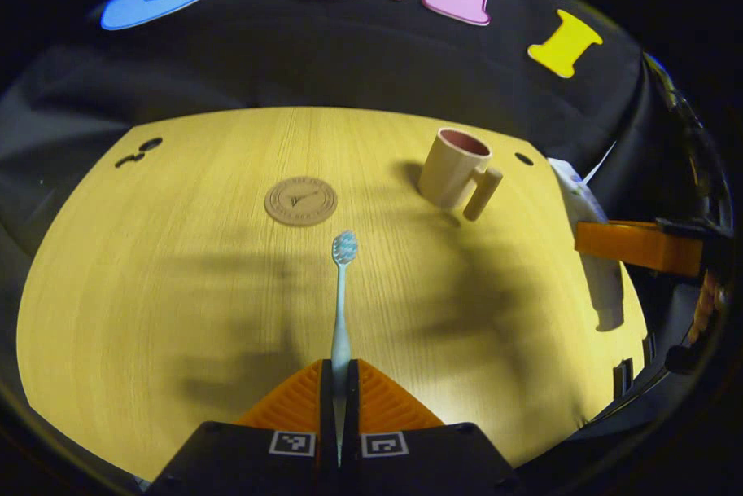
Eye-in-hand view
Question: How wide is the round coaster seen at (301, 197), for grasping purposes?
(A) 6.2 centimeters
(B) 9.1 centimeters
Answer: (B)

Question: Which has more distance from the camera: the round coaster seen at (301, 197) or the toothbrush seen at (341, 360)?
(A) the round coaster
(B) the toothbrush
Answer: (A)

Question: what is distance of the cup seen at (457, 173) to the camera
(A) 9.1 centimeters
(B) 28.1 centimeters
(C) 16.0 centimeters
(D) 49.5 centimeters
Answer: (B)

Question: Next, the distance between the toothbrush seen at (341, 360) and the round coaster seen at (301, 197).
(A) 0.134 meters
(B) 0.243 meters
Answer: (B)

